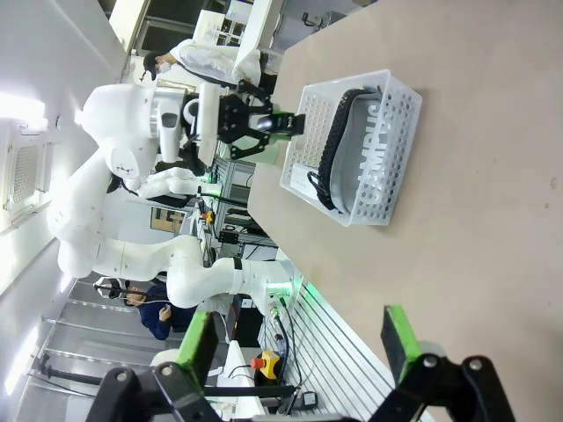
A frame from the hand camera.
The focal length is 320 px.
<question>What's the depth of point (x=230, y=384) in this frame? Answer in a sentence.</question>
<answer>Its depth is about 103.0cm.</answer>
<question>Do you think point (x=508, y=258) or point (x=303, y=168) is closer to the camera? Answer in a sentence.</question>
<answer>Point (x=508, y=258) is closer.</answer>
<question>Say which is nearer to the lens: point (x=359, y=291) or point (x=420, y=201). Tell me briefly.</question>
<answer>Point (x=420, y=201), it seems.</answer>
